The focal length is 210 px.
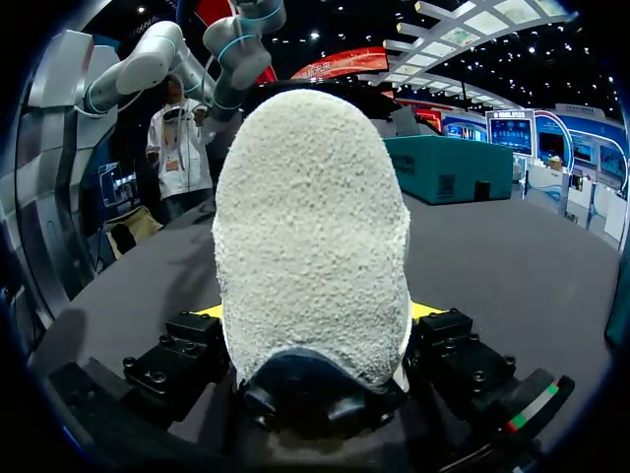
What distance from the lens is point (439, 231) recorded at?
266mm

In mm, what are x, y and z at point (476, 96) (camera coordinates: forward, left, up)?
(4251, -5050, 4191)

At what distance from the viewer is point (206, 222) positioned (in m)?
0.41

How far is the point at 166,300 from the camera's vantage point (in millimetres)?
163

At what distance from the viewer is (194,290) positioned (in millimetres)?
182

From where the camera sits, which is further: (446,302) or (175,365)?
(446,302)

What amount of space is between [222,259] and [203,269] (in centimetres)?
19.9

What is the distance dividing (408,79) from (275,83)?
477.2 cm

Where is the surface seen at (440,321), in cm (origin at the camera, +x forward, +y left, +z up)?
(6.8, -4.9, -3.9)

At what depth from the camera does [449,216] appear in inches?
12.39

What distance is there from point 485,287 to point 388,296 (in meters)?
0.16

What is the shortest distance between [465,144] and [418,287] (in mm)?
351

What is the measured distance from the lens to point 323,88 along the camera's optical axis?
7.136ft

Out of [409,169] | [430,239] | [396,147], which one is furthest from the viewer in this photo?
[396,147]

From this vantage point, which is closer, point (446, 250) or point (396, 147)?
point (446, 250)

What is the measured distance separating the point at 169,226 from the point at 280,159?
49.6cm

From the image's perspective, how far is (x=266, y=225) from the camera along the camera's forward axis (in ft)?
0.19

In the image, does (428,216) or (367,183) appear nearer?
(367,183)

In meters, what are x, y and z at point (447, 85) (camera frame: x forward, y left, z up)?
(4.520, -4.024, 4.452)

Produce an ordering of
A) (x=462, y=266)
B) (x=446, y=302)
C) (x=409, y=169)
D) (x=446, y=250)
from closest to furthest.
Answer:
1. (x=446, y=302)
2. (x=462, y=266)
3. (x=446, y=250)
4. (x=409, y=169)

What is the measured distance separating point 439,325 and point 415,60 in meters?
6.65

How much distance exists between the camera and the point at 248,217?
6.0cm

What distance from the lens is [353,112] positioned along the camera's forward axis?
0.06m
